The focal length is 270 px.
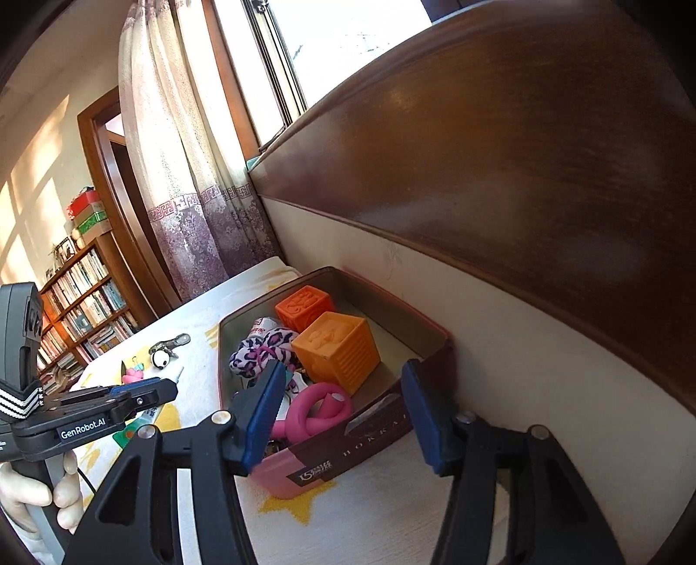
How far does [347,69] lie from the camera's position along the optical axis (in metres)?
0.328

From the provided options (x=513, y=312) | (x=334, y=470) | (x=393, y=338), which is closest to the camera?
(x=513, y=312)

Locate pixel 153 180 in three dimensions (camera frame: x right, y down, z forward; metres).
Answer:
(-0.673, -0.414, 0.711)

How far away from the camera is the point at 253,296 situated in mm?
518

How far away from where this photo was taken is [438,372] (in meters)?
0.174

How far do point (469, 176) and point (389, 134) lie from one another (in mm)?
54

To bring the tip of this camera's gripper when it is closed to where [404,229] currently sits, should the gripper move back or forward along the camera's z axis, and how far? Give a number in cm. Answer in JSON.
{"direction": "forward", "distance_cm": 2.6}

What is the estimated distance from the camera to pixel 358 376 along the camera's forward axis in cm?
23.5

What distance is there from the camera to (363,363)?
237 millimetres

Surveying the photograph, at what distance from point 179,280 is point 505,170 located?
109.0cm

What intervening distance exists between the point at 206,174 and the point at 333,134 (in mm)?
897

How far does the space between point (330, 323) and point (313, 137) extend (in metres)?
0.174

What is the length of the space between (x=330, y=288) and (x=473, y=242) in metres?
0.285

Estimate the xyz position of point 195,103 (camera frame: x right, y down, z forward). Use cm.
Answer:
(-57.9, -76.4, 73.0)

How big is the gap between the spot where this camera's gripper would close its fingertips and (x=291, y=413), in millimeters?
89

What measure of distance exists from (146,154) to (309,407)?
3.341 feet

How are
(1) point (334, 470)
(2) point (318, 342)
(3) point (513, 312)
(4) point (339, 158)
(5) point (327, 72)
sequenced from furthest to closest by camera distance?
(5) point (327, 72), (2) point (318, 342), (4) point (339, 158), (1) point (334, 470), (3) point (513, 312)

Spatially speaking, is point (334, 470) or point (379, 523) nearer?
point (379, 523)

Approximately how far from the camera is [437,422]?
0.074m

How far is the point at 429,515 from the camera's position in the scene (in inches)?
4.71

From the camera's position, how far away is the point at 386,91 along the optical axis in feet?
0.328

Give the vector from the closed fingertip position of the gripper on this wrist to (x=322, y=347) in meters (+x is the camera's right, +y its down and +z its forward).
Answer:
(-0.018, 0.006, 0.094)

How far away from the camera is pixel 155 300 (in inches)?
63.72

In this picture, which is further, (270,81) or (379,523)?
(270,81)

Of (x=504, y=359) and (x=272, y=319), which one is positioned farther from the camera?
(x=272, y=319)

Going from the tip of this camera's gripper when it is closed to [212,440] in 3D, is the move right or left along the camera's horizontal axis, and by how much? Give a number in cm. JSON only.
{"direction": "left", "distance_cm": 3.9}

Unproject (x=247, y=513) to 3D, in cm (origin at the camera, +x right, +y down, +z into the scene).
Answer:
(-7.4, 17.1, 14.8)
